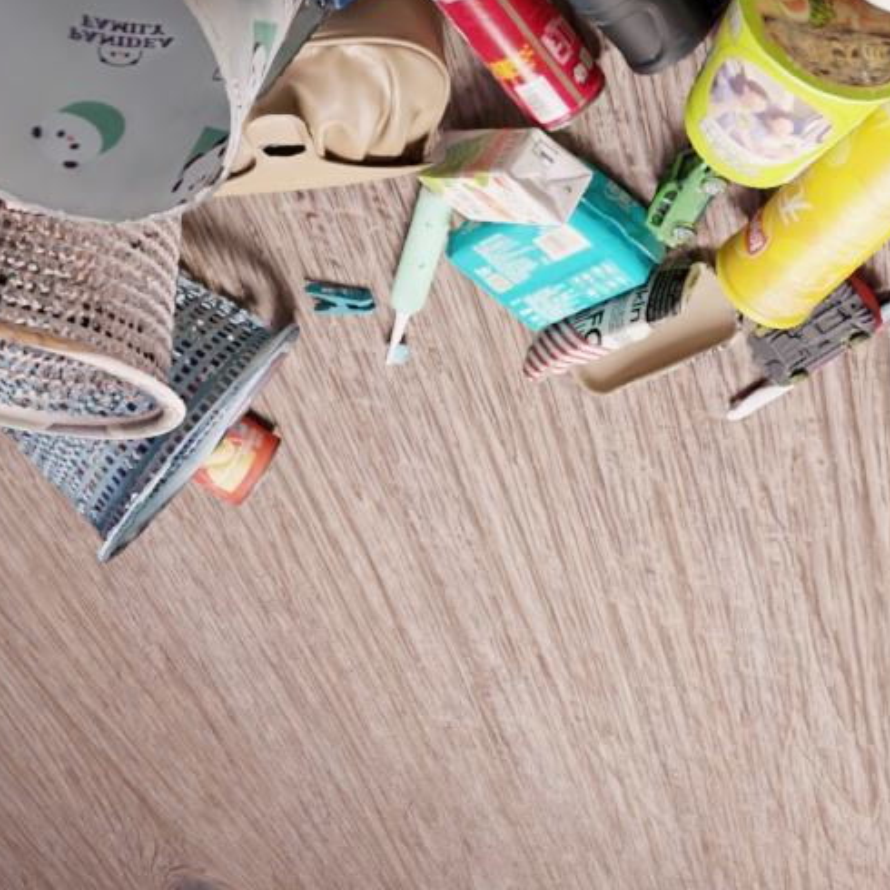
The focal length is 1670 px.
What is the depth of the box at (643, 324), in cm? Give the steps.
Opposite edges: (526, 378), (716, 274)
Real size ≈ 14.8 cm
Size in pixels = √((716 - 526)² + (378 - 274)²) = 217 px
Distance from the camera = focal length · real size / size in pixels = 1670 · 14.8 / 217 = 113.9 cm
